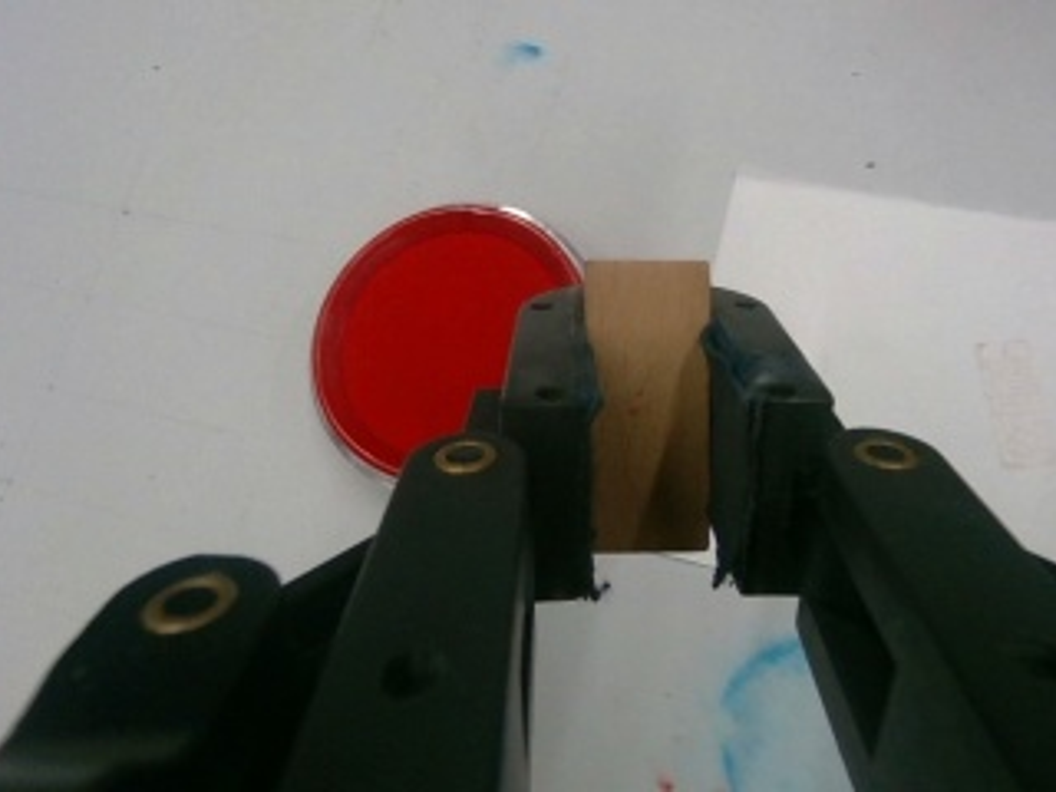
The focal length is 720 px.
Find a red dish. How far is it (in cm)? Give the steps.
Position in the image: (437, 282)
Endpoints: (336, 436), (510, 212)
Size in pixels = √((510 − 336)² + (436 − 212)²) = 284 px
Actual size ≈ 7.4 cm
Distance = focal length × actual size ÷ size in pixels = 720 × 7.4 ÷ 284 = 18.8 cm
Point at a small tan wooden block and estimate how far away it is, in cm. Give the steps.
Position in the image: (645, 295)
Endpoints: (646, 262), (646, 549)
Size in pixels = 549 − 262 = 287 px
Actual size ≈ 3.9 cm
Distance = focal length × actual size ÷ size in pixels = 720 × 3.9 ÷ 287 = 9.8 cm
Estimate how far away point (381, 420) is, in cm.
18.4
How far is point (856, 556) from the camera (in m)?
0.07
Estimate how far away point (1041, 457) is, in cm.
17.1
